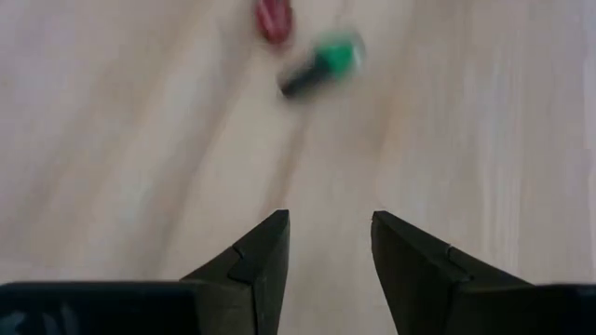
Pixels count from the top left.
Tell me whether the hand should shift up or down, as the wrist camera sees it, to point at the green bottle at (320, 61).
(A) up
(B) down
(A) up
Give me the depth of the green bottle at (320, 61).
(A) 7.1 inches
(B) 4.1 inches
(A) 7.1 inches
